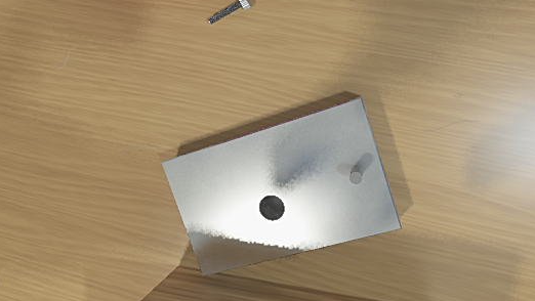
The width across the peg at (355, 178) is 0.2in.
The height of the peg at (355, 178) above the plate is 0.4in.
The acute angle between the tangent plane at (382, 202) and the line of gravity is 90 deg.
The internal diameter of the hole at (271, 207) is 0.5in.
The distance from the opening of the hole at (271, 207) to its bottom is 0.5in.
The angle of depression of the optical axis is 73 deg.
